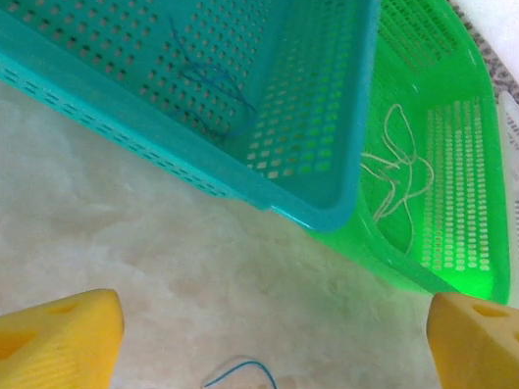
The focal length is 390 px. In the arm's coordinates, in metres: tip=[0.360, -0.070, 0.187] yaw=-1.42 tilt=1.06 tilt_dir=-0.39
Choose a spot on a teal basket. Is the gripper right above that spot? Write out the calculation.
Teal basket: at (214, 51)
Going straight down, the gripper lands at: (60, 317)
Error right in the image ≈ 0.076 m
Error up in the image ≈ 0.217 m
Image right, in the arm's axes = (cos(yaw), sin(yaw)) = (cos(-1.42), sin(-1.42)) = (0.150, -0.989)
Image up, in the arm's axes = (-sin(yaw), cos(yaw)) = (0.989, 0.150)
Move = error right * image right + error up * image up = 0.076 * (0.150, -0.989) + 0.217 * (0.989, 0.150) = (0.226, -0.043) m
Target = tip + move = (0.360, -0.070) + (0.226, -0.043) = (0.586, -0.113) m
Length of the move = sqrt(0.226^2 + (-0.043)^2) = 0.230 m
Lined up (within 0.02 m)? 0.230 >= 0.02, so no
